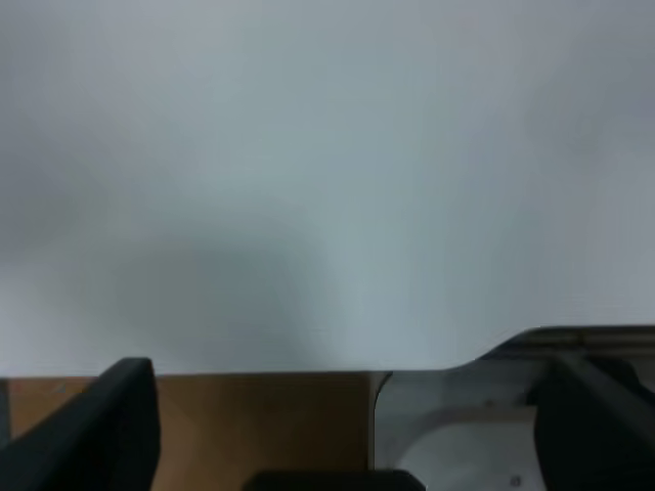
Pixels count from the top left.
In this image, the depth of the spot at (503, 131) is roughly 330 millimeters.
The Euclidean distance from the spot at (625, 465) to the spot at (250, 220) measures 265 millimeters.
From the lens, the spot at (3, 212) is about 338 millimeters away.
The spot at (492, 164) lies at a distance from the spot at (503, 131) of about 18 millimeters.
